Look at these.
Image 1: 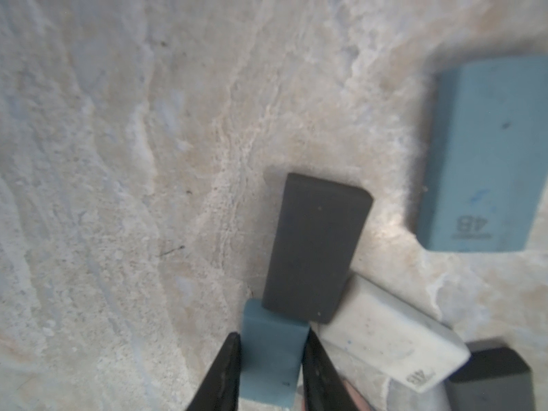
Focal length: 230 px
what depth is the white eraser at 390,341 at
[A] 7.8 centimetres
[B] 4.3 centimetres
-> [A] 7.8 centimetres
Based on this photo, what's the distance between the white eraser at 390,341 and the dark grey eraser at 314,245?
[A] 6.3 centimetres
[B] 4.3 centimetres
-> [B] 4.3 centimetres
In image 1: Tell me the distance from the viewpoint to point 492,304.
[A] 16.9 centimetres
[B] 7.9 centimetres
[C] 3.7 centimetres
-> [B] 7.9 centimetres
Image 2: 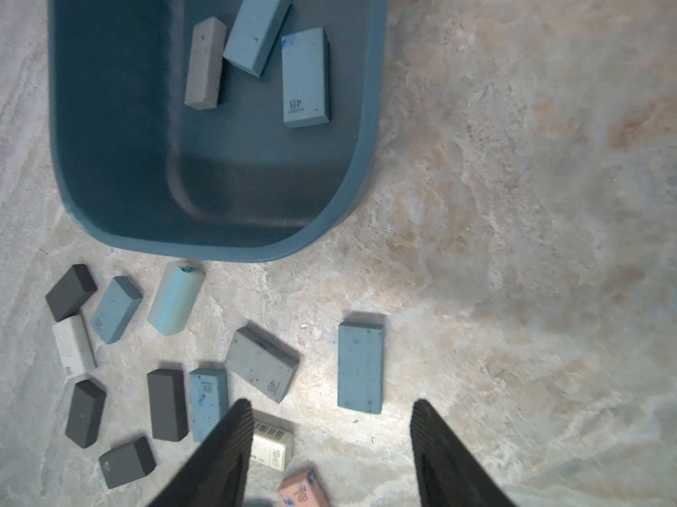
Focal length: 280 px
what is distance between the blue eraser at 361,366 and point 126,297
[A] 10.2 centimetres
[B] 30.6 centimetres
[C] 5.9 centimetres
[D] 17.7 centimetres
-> [D] 17.7 centimetres
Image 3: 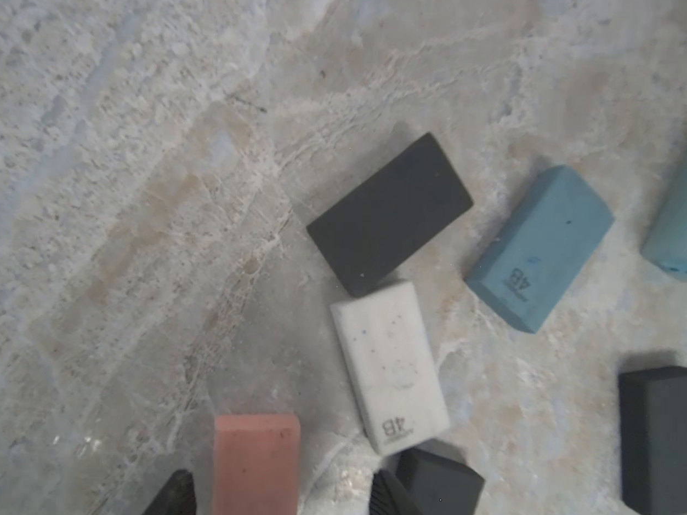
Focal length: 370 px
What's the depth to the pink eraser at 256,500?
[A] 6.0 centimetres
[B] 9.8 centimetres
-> [B] 9.8 centimetres
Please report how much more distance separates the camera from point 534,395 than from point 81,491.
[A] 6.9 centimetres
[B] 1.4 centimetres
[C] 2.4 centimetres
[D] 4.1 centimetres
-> [D] 4.1 centimetres
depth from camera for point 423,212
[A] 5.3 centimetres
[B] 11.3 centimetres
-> [B] 11.3 centimetres
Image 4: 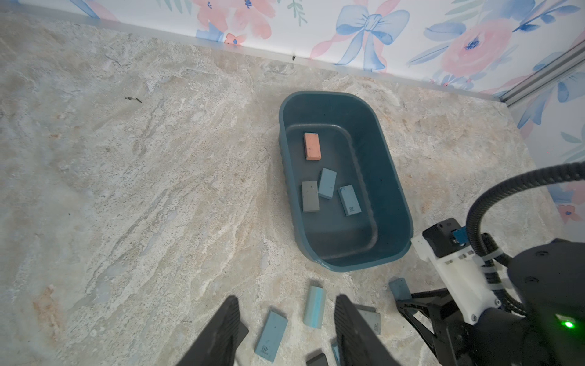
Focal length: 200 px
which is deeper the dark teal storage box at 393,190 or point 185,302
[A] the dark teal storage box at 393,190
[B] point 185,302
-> [A] the dark teal storage box at 393,190
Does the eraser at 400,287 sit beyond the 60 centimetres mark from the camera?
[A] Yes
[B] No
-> [B] No
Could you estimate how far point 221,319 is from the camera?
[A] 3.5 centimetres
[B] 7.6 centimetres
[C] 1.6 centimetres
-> [B] 7.6 centimetres
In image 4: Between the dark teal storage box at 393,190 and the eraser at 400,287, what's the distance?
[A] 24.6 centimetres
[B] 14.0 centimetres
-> [B] 14.0 centimetres
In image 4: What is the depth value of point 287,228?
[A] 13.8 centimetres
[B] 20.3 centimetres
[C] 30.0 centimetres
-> [C] 30.0 centimetres
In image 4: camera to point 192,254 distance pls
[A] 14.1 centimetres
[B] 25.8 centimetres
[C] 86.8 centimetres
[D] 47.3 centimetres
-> [B] 25.8 centimetres
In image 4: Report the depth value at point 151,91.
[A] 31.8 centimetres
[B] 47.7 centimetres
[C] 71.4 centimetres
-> [A] 31.8 centimetres
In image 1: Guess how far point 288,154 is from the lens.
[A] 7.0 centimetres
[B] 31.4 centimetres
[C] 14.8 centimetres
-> [A] 7.0 centimetres
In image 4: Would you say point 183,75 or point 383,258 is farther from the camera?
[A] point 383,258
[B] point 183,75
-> [B] point 183,75
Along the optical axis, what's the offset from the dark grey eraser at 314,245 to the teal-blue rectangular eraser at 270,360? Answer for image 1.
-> 2.0 centimetres
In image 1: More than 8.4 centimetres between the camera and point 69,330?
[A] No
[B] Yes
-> [B] Yes
